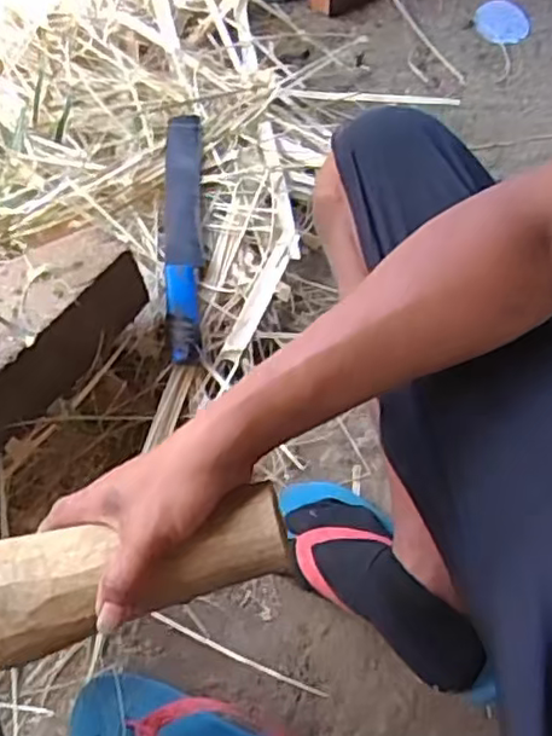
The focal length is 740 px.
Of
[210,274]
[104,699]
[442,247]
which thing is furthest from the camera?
[210,274]

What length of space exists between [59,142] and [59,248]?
0.262 meters

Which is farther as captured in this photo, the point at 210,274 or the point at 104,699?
the point at 210,274

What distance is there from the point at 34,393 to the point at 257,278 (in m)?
0.294

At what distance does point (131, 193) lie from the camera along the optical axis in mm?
935

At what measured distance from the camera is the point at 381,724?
68.9 cm

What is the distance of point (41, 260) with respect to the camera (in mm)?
758

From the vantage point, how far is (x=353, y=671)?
0.701 metres

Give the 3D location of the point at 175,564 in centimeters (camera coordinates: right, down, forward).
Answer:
(-5.8, 11.3, 43.4)

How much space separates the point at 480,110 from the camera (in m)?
1.173

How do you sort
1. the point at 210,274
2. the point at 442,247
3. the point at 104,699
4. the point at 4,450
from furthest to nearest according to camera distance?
1. the point at 210,274
2. the point at 4,450
3. the point at 104,699
4. the point at 442,247

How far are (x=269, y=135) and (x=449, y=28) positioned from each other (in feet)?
1.591

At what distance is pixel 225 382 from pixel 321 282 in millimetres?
185

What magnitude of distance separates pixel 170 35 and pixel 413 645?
35.94 inches

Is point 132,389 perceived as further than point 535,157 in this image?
No

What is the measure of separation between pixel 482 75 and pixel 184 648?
99.8 cm

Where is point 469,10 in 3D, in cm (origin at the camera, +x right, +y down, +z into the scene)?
(34.3, -63.5, 129.6)

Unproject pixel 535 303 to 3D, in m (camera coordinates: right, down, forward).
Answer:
(0.152, -0.038, 0.432)

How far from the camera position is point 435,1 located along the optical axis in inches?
51.13

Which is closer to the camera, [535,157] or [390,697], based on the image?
[390,697]

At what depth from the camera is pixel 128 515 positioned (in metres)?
0.429

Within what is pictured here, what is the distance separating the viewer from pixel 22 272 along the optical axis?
29.56 inches

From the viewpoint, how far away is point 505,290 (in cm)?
42.4
